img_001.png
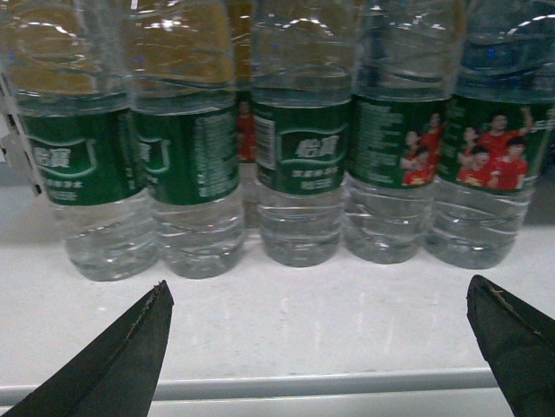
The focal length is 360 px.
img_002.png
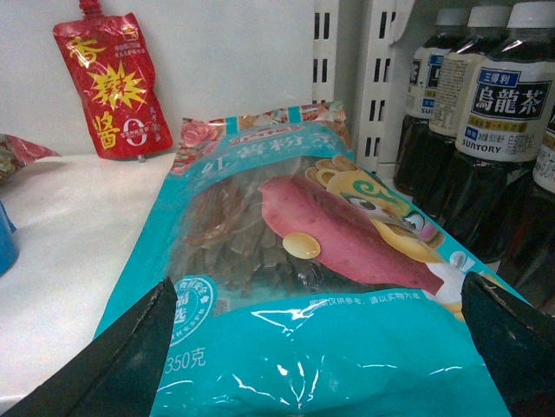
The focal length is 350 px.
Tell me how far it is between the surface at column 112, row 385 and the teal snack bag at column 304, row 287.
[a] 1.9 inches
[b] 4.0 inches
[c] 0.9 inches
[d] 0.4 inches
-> b
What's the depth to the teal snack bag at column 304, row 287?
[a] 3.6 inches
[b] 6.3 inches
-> b
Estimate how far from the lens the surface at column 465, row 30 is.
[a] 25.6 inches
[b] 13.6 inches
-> b
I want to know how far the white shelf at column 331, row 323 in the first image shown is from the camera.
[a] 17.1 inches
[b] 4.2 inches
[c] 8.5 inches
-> c
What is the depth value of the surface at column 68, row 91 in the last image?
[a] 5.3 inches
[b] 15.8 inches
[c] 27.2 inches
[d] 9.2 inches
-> b
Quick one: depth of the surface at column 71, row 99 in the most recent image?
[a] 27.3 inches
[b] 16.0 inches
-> b
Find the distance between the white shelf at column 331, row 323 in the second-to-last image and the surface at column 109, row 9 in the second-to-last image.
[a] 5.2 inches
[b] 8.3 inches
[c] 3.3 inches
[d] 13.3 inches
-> b
